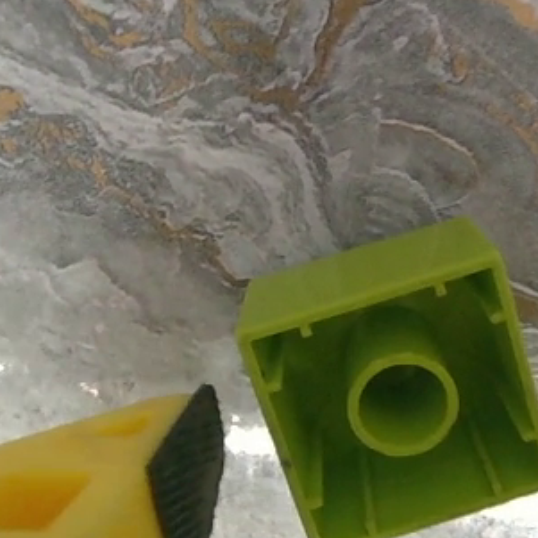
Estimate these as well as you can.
object width the small green square brick: 3.1 cm
the small green square brick distance from lens: 8.3 cm
